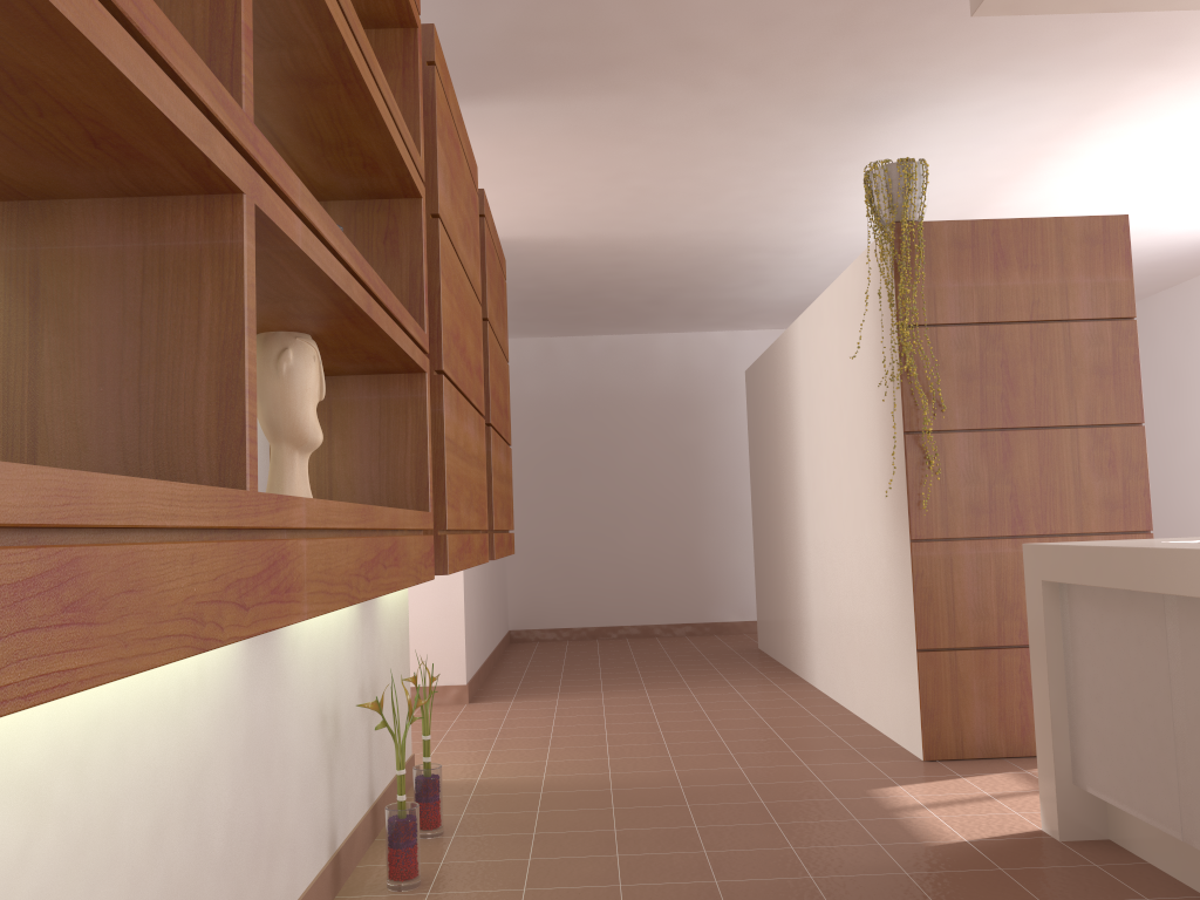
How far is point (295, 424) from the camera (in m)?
1.516
